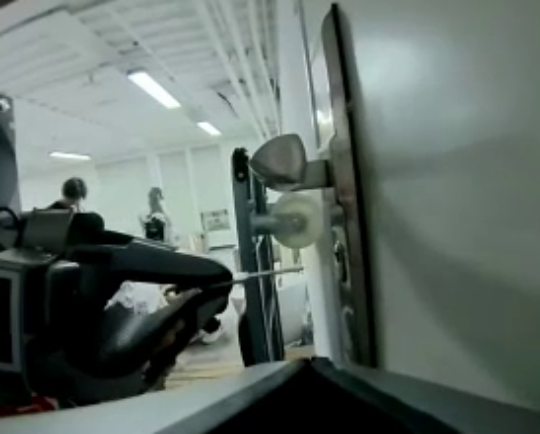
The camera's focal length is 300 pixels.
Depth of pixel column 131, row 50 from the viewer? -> 2.61 metres
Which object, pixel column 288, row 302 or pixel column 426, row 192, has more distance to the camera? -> Pixel column 288, row 302
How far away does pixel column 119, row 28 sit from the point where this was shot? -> 2.21 metres
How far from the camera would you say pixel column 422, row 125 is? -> 0.11 metres
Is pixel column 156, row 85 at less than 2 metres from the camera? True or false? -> False
